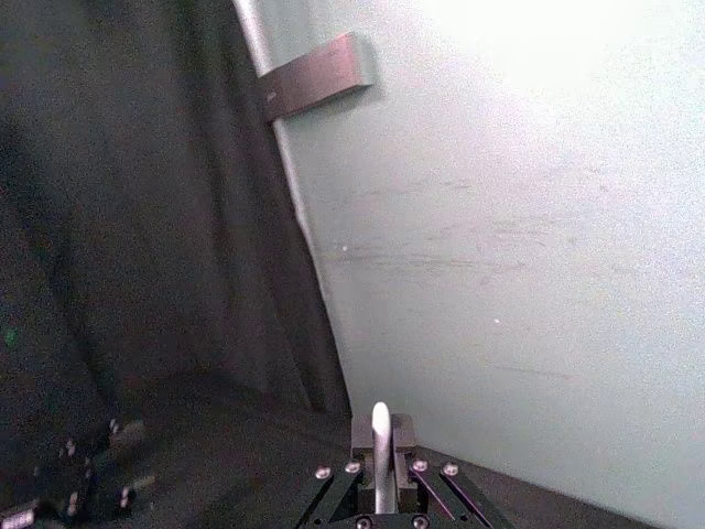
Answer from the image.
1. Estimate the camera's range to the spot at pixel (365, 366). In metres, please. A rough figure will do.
Approximately 0.99 metres.
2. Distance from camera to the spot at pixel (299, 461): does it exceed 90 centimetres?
No
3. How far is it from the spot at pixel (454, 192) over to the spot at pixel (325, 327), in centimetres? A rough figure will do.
43 centimetres or so.
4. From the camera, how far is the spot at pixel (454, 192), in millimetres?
Roughly 717 millimetres from the viewpoint.
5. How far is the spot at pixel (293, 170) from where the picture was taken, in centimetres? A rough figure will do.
Around 93 centimetres.
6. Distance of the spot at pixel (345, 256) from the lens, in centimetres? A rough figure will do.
I'd estimate 92 centimetres.
